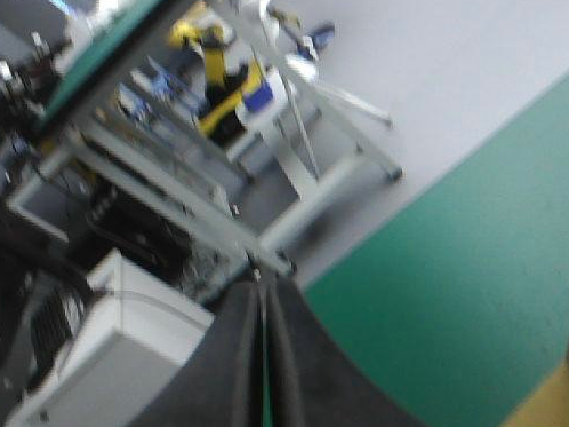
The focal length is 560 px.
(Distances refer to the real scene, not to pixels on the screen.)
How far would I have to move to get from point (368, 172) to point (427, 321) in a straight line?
About 136 centimeters, straight-line.
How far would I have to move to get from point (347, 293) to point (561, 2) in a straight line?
About 152 centimeters, straight-line.
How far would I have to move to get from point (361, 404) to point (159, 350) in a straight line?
About 121 centimeters, straight-line.
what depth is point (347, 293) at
Close to 66 centimeters.
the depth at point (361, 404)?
7 centimeters.
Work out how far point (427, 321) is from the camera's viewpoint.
Close to 55 centimeters.
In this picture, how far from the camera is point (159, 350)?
I'd estimate 122 centimeters.
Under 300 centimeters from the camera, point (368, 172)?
yes
